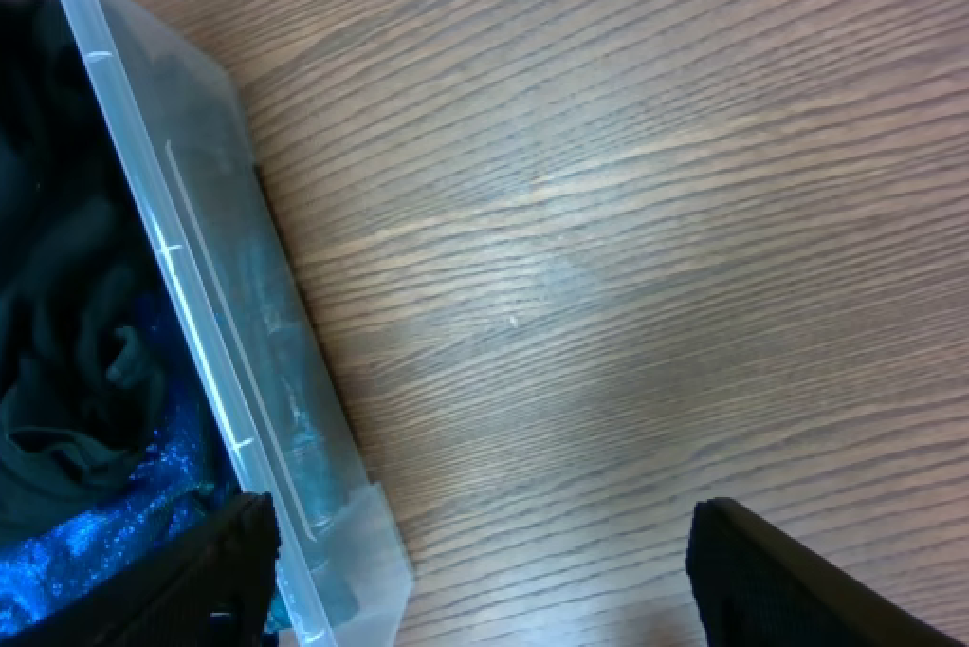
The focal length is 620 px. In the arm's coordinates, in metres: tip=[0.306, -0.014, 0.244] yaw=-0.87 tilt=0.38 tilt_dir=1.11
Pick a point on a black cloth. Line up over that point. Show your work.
Black cloth: pixel (21, 403)
Where the gripper would land: (555, 329)
Error right in the image ≈ -0.190 m
Error up in the image ≈ -0.014 m
Image right, in the arm's axes = (cos(yaw), sin(yaw)) = (cos(-0.87), sin(-0.87)) = (0.645, -0.764)
Image up, in the arm's axes = (-sin(yaw), cos(yaw)) = (0.764, 0.645)
Move = error right × image right + error up × image up = -0.190 × (0.645, -0.764) + (-0.014) × (0.764, 0.645) = (-0.133, 0.136) m
New position = tip + move = (0.306, -0.014) + (-0.133, 0.136) = (0.173, 0.122) m
Length of the move = √((-0.133)² + 0.136²) = 0.190 m
Lined up before the move (within 0.02 m)? 0.190 ≥ 0.02, so no
